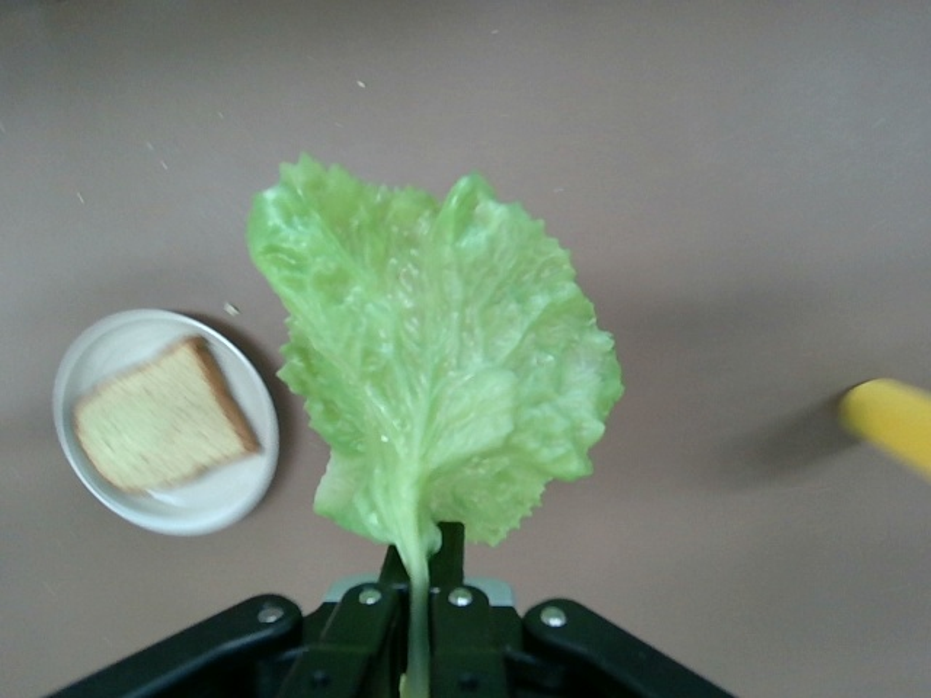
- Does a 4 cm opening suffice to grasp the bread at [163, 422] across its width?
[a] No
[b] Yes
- a
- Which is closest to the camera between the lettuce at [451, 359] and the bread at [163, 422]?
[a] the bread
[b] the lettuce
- b
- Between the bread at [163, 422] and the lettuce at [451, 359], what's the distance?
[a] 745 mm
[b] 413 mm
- b
